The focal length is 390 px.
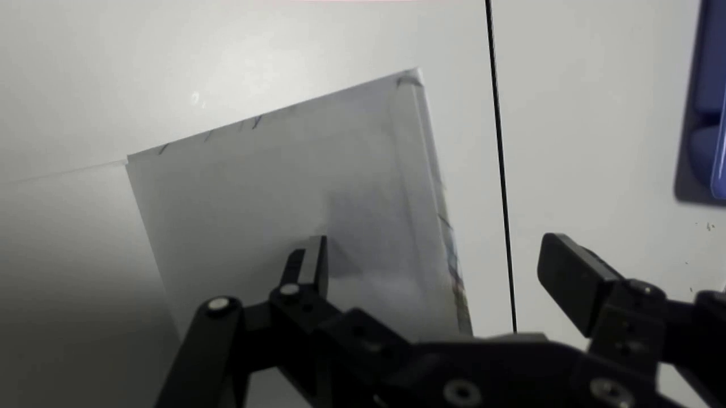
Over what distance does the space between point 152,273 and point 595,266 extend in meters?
0.22

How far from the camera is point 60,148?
233 mm

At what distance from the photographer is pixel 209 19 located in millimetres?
261

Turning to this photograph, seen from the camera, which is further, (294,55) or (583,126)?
(583,126)

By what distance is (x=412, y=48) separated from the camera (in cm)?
32.3

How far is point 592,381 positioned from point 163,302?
0.23m

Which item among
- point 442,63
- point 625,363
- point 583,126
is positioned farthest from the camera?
point 583,126

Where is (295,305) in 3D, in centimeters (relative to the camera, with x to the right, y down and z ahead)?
(-1.7, 2.8, 10.8)

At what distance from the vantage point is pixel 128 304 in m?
0.22

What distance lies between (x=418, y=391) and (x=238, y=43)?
264 mm

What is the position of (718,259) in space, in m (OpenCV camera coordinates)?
(0.502, 0.078, 0.539)

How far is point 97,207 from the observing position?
0.21m

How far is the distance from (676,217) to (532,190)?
9.90 inches

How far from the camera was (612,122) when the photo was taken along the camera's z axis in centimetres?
43.0

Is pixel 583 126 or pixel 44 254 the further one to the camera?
pixel 583 126

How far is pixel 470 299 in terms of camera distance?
0.37m

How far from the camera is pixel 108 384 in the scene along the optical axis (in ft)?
0.73
